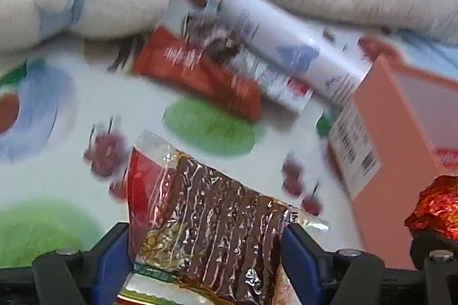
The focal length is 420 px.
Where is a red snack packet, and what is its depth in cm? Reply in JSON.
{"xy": [198, 68], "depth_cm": 42.7}
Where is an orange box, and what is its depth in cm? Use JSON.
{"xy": [377, 142], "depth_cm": 37.2}
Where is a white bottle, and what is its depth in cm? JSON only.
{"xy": [288, 35], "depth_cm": 48.2}
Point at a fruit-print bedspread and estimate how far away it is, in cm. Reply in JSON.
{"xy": [25, 119], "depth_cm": 34.6}
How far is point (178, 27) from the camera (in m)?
0.504
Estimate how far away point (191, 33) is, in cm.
47.0
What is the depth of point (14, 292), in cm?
8.3
